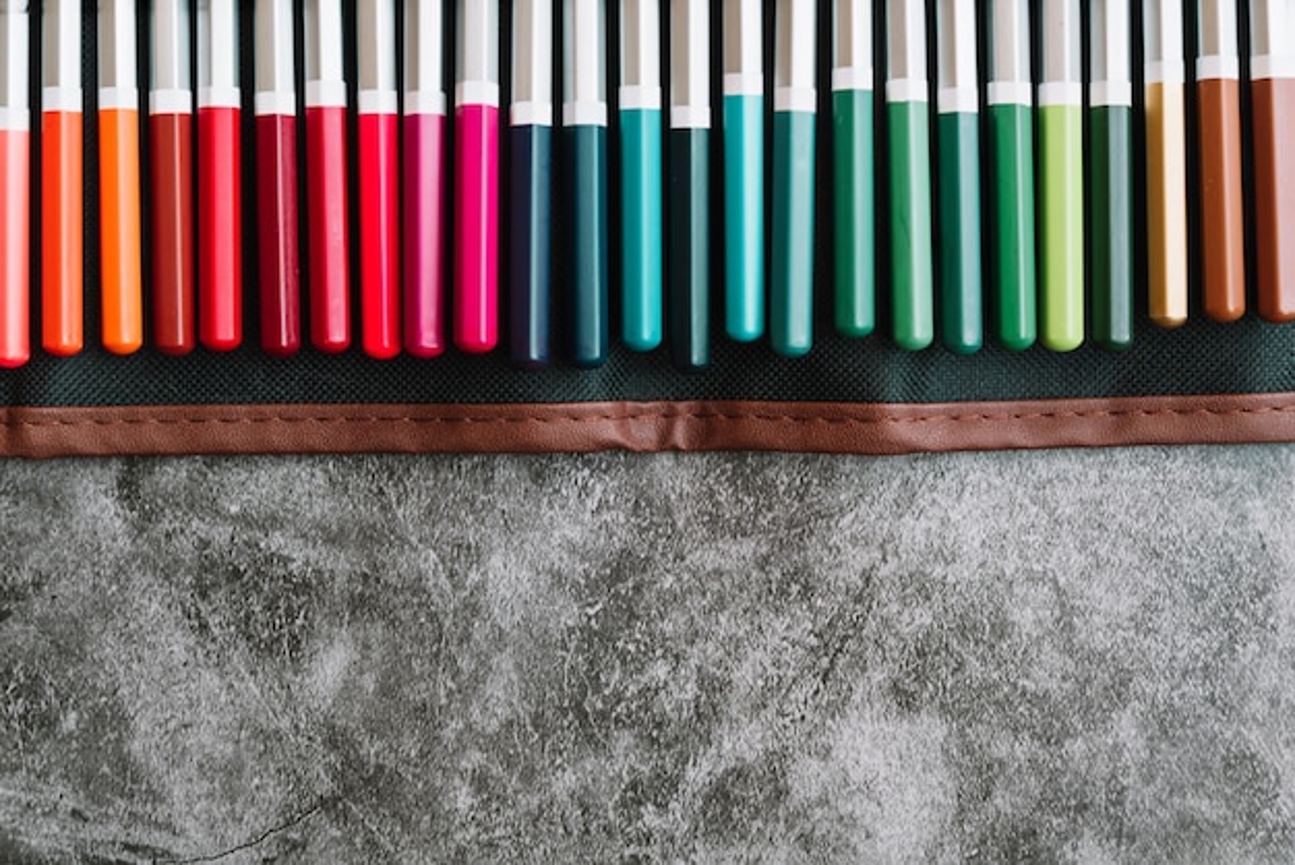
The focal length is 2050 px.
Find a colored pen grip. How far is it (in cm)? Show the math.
Location: (911, 224)
Opposite edges: (907, 102), (913, 350)
Apparent size = √((913 - 907)² + (350 - 102)²) = 248 px
Real size ≈ 4.3 cm
Distance = focal length · real size / apparent size = 2050 · 4.3 / 248 = 35.5 cm
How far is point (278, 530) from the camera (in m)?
0.368
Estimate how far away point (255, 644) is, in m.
0.368
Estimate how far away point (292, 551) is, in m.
0.368
